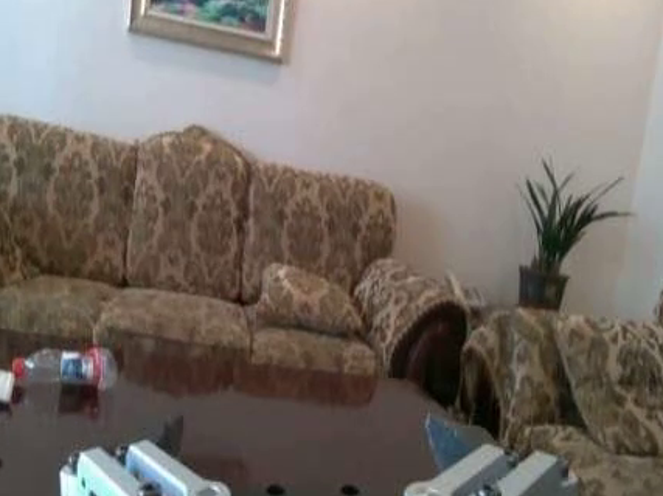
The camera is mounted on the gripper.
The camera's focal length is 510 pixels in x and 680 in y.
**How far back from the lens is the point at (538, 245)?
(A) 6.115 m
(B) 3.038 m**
(B) 3.038 m

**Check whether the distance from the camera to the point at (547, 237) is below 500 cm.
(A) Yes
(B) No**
(A) Yes

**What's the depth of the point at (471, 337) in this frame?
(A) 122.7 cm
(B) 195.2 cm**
(B) 195.2 cm

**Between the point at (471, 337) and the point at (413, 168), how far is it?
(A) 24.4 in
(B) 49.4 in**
(B) 49.4 in

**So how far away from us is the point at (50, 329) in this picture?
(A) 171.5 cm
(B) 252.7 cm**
(A) 171.5 cm

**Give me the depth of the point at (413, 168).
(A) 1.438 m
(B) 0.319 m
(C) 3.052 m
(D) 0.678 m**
(C) 3.052 m

